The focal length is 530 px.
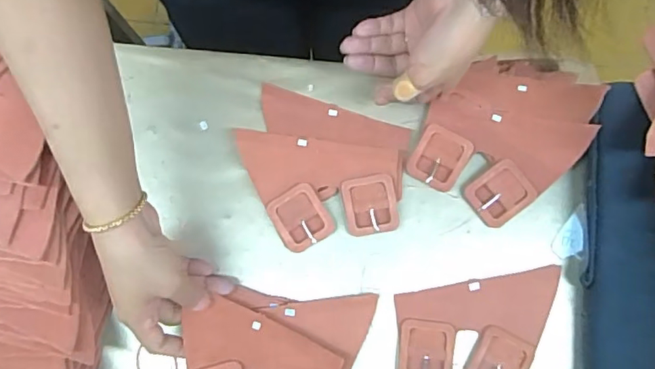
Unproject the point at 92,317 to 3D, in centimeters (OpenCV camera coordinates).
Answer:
(-19.3, 10.9, 43.6)

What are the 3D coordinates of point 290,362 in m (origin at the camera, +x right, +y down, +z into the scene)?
(-0.030, 0.144, 0.433)

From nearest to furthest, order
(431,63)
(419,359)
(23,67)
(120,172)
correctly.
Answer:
(23,67), (120,172), (431,63), (419,359)

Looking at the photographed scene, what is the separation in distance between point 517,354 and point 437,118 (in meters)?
0.21

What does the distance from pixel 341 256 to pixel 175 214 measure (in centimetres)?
15.7

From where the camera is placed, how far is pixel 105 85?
14.00 inches

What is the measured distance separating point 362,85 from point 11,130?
12.35 inches

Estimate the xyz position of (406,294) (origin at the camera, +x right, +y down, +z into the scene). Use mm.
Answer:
(70, 97, 471)

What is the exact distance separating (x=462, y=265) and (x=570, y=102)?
0.17 m

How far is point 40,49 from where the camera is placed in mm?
322

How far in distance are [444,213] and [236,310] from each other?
203mm

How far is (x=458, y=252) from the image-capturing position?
0.48 meters

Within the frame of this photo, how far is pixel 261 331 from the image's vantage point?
44.2 cm

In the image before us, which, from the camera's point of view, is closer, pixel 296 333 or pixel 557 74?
pixel 296 333

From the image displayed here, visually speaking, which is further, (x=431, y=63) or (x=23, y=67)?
(x=431, y=63)

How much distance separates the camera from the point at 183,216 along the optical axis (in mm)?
488

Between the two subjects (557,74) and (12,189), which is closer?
(12,189)

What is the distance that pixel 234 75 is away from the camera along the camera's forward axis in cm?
51.2

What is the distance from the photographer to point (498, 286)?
18.29 inches

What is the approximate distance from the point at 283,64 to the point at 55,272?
0.27m

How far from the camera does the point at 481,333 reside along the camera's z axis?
0.46 meters

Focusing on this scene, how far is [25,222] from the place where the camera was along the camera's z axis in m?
0.43

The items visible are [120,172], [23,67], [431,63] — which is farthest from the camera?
[431,63]
